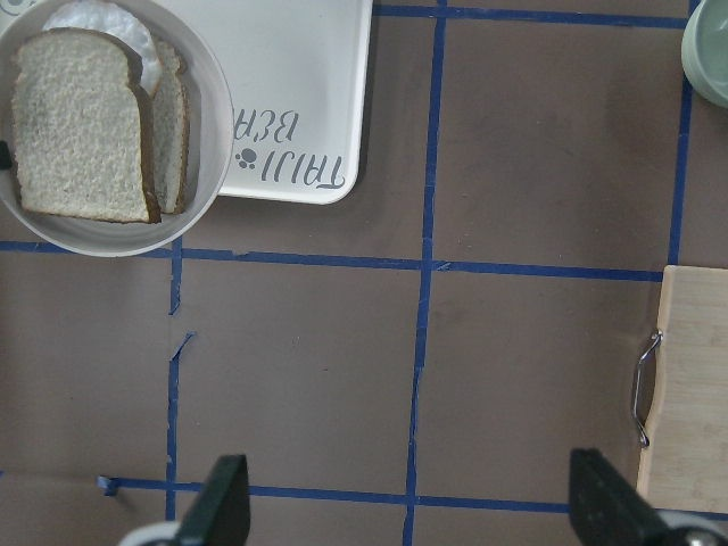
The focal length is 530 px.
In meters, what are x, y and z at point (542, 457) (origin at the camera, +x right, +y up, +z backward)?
(0.170, -0.187, -0.521)

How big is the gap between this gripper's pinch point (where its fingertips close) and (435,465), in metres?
0.39

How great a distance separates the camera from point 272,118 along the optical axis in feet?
1.64

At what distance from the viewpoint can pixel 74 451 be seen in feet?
1.74

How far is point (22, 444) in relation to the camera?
1.743 ft

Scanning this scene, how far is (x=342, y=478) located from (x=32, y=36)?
45.8cm

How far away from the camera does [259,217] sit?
50.8cm

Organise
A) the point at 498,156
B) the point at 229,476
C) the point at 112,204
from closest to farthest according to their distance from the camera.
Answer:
the point at 229,476 → the point at 112,204 → the point at 498,156

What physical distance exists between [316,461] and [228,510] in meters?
0.42

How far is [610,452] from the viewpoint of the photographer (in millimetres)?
519

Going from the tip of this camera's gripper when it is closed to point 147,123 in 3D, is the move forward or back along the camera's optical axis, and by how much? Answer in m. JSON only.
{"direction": "forward", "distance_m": 0.214}

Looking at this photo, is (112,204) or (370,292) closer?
(112,204)

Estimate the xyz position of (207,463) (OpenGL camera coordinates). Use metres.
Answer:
(-0.164, -0.195, -0.527)

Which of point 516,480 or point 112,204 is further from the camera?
point 516,480

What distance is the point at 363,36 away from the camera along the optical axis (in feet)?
1.60

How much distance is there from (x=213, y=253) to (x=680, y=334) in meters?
0.45

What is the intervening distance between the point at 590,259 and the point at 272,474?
379mm

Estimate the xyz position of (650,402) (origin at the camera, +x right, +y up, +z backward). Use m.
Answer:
(0.274, -0.130, -0.514)

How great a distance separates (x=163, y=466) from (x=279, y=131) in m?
0.35

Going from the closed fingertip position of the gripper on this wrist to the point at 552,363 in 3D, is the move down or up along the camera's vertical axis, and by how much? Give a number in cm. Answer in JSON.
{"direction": "down", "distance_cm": 3.2}

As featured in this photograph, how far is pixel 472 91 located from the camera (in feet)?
1.62

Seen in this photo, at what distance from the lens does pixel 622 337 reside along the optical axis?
51.1cm

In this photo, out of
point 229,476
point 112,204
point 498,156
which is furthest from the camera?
point 498,156

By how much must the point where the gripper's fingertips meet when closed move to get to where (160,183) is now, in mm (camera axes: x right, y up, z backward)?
(-165, 123, -226)

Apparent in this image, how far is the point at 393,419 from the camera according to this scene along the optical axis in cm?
52.2

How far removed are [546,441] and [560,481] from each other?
43 millimetres
